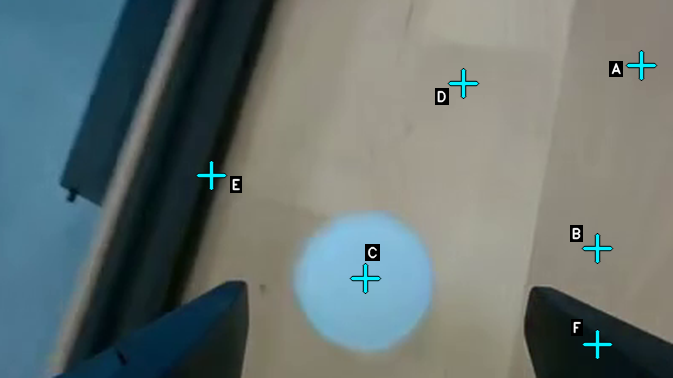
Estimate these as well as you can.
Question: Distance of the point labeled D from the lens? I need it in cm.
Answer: 17.8 centimeters

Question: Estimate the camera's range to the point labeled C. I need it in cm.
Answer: 10.5 centimeters

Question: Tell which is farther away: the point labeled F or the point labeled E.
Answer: the point labeled E

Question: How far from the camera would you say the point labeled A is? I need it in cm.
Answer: 17.2 centimeters

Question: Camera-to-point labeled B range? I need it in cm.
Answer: 15.8 centimeters

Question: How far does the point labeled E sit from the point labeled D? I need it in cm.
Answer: 8.6 centimeters

